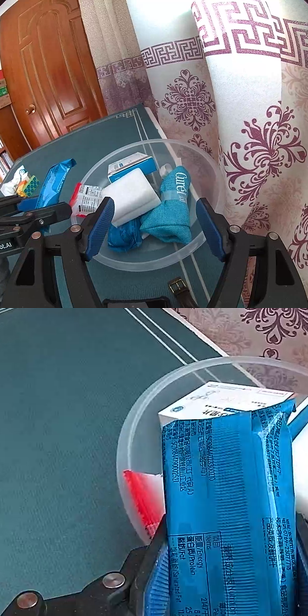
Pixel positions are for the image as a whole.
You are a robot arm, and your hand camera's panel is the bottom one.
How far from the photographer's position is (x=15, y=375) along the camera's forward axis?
0.30m

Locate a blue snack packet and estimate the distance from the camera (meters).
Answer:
(228, 516), 0.094 meters

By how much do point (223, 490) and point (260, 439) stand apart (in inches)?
0.84

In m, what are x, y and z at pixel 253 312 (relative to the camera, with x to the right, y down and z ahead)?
(0.111, -0.179, 0.317)

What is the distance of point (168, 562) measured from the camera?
100 mm

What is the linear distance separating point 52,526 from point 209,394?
5.77 inches

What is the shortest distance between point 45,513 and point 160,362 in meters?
0.19

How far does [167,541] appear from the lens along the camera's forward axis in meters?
0.10

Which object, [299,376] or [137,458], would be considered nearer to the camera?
[137,458]

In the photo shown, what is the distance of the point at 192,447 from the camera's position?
108 millimetres

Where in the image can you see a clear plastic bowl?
(144, 411)

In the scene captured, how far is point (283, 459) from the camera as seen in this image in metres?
0.10

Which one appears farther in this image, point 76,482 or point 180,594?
point 76,482

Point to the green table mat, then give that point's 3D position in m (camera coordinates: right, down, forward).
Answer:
(10,417), at (-0.138, -0.039, 0.265)

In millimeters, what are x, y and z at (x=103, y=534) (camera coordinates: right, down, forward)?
(-35, 48, 200)

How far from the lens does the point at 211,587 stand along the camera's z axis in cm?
9.1

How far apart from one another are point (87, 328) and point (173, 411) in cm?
21.2

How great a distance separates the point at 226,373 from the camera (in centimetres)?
26.1

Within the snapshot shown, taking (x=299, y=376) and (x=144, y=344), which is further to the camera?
(x=144, y=344)

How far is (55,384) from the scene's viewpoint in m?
0.29
